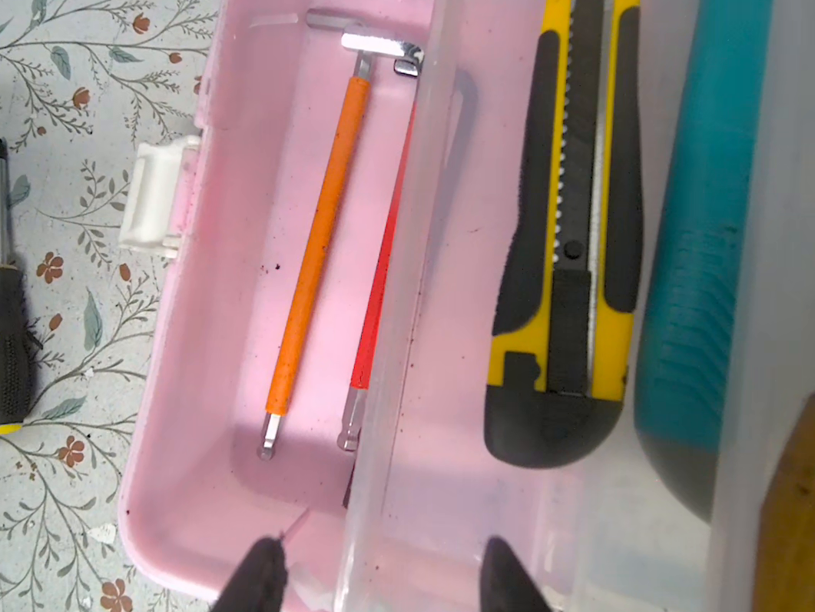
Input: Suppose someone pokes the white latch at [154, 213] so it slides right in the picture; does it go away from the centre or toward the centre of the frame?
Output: Toward the centre.
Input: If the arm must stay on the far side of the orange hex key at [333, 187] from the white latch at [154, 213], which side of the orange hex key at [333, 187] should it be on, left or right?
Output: Right.
